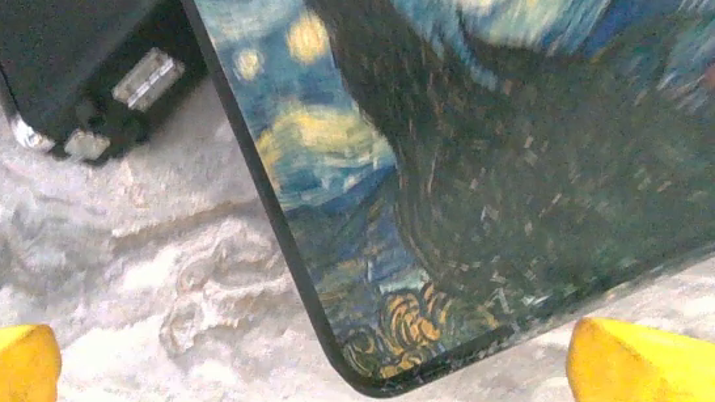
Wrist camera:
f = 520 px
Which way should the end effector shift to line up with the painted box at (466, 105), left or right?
For the painted box at (466, 105), it's right.
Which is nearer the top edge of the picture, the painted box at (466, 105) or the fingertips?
The painted box at (466, 105) is closer to the top edge than the fingertips.
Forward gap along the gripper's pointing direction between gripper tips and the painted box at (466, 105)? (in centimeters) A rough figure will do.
About 6 cm.
